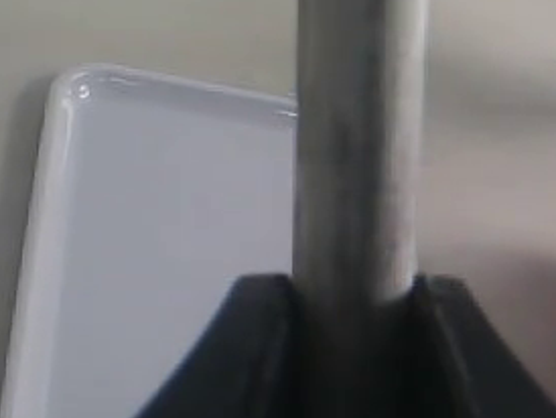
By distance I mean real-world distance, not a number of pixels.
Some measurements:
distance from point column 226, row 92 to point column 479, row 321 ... 0.47 metres.
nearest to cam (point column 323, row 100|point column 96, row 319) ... Point column 323, row 100.
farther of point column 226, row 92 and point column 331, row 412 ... Point column 226, row 92.
